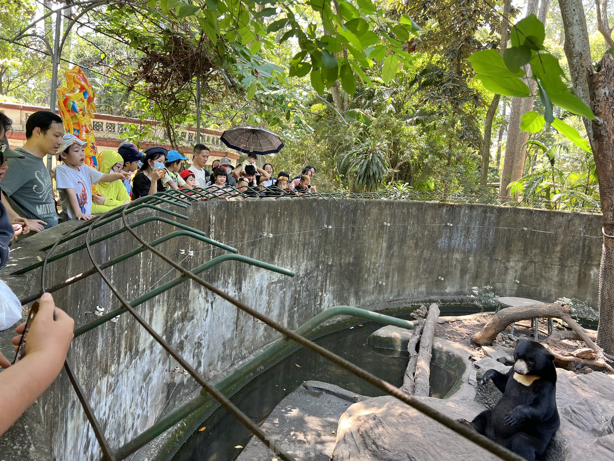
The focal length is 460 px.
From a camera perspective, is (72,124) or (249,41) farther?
(72,124)

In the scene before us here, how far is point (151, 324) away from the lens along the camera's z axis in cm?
403

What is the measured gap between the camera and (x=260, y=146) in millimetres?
8118

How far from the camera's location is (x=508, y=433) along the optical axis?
3554 millimetres

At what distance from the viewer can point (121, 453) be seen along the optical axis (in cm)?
78

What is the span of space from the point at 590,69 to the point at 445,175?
26.6ft

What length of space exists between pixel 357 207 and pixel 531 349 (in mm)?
5476

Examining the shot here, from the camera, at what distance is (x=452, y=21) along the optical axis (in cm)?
1223

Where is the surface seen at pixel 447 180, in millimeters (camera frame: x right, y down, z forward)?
(4232, -1486, 13702)

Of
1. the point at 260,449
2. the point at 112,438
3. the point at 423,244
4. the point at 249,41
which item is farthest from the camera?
the point at 423,244

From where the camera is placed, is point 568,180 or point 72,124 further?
point 568,180

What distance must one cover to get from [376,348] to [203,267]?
6.83 meters

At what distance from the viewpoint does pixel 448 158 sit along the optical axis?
575 inches

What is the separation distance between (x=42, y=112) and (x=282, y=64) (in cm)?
1069

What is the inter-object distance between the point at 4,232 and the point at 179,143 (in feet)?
29.5

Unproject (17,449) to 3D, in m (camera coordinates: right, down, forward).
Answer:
(-0.58, 0.44, 0.92)

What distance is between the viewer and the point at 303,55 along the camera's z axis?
1748 mm

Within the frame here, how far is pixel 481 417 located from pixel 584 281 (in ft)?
27.7

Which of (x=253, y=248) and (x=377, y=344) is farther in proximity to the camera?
(x=377, y=344)

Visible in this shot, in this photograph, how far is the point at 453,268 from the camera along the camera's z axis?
11100 millimetres

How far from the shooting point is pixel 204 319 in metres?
5.16

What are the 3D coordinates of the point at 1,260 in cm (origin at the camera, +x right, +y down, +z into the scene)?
(-111, 11, 166)

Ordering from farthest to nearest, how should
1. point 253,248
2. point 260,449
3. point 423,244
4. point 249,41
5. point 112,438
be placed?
point 423,244
point 253,248
point 260,449
point 112,438
point 249,41
